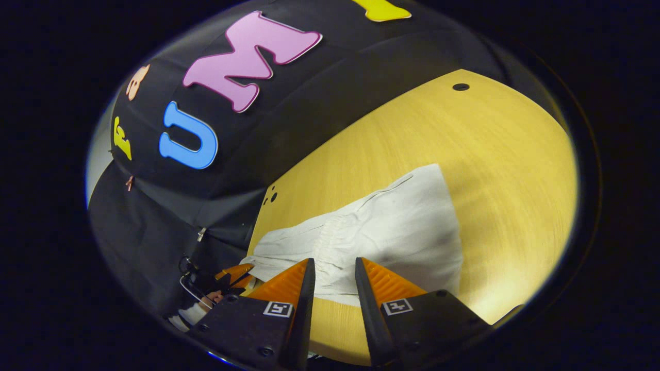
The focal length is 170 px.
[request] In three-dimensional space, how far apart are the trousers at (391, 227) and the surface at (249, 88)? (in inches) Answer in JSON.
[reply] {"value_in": 21.4}
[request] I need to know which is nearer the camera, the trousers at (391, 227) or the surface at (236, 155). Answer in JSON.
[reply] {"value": "trousers at (391, 227)"}
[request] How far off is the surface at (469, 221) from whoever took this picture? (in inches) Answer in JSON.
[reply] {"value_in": 6.2}
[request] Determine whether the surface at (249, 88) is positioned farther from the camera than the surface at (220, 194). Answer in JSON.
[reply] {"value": false}
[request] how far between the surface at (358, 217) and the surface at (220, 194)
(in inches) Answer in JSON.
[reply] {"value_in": 32.4}
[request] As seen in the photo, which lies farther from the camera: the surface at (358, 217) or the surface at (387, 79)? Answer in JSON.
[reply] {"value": "surface at (387, 79)"}
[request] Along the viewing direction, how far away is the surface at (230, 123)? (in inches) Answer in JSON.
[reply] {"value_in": 17.8}
